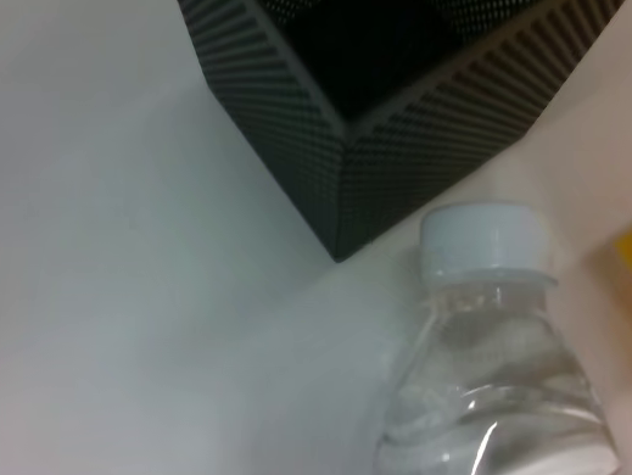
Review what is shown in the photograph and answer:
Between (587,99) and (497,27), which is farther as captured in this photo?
(587,99)

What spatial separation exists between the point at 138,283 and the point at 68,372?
0.102ft

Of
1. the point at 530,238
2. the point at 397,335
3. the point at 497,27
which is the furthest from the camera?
the point at 397,335

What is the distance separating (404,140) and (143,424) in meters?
0.12

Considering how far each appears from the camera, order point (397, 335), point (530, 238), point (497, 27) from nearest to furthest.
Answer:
1. point (497, 27)
2. point (530, 238)
3. point (397, 335)

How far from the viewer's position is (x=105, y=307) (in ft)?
0.70

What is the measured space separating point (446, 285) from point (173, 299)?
0.08 metres

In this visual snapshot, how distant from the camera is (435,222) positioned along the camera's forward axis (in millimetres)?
178

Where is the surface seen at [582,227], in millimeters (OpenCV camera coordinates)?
(78, -3, 220)

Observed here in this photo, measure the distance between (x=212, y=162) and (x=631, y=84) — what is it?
0.13 metres

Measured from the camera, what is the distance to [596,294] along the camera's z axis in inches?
8.46

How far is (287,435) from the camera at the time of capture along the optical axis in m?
0.20

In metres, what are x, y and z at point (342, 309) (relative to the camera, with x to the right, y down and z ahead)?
(0.008, 0.021, 0.212)

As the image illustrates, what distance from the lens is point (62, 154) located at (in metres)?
0.22

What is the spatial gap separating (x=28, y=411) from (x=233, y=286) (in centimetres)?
6.6

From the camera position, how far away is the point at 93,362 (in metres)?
0.21

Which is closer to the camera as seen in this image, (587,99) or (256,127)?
(256,127)

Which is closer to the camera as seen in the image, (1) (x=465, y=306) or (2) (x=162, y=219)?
(1) (x=465, y=306)

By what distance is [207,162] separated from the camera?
22.3 centimetres

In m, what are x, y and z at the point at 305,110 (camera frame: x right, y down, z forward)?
(-0.002, -0.022, 0.129)

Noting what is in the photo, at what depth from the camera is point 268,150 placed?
19.6cm

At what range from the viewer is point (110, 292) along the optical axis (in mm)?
214
